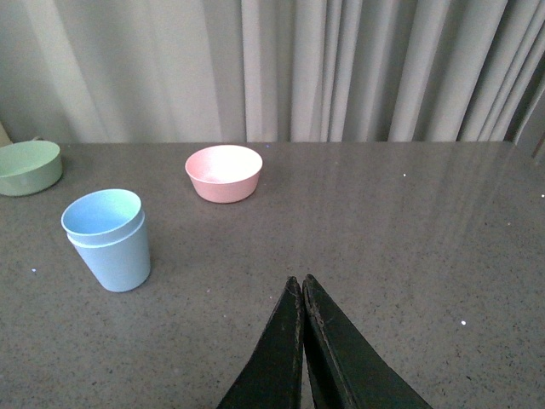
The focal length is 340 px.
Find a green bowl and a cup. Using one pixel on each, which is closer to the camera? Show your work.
Green bowl: pixel (40, 158), depth ~ 59.0 cm
Cup: pixel (103, 223), depth ~ 38.2 cm
Comparison: 38.2 < 59.0
Answer: cup
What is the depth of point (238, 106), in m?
0.667
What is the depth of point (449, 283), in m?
0.395
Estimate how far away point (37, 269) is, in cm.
40.7
